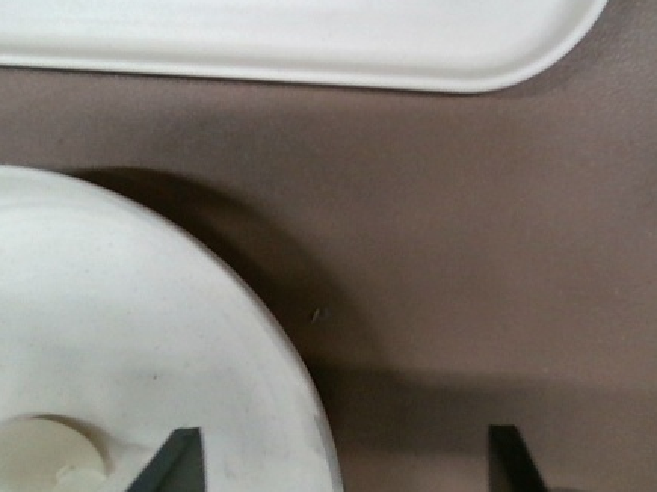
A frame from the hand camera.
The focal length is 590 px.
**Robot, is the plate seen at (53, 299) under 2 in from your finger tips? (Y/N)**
N

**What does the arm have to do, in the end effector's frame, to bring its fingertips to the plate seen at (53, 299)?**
3.9 in to the left, then 1.3 in up, then 1.3 in forward

